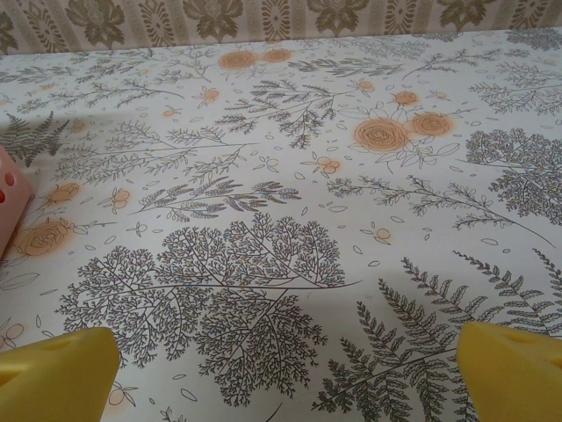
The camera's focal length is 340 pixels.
[request] Depth to the spot at pixel 111,325, please.
a: 92.9 cm
b: 30.6 cm
c: 53.3 cm
d: 17.5 cm
[reply] d
[request] Can you see whether the spot at pixel 0,101 or the spot at pixel 256,288 is farther from the camera?
a: the spot at pixel 256,288
b: the spot at pixel 0,101
[reply] b
[request] What's the distance from my viewpoint to the spot at pixel 400,280?
a: 73.6 cm
b: 18.1 cm
c: 36.5 cm
d: 9.0 cm
[reply] b
[request] Distance from camera: which is greater, the spot at pixel 12,288 or the spot at pixel 346,402?
a: the spot at pixel 12,288
b: the spot at pixel 346,402
[reply] a
[request] How much distance separates the camera from the spot at pixel 473,337?
a: 8.7 cm
b: 4.2 cm
[reply] a
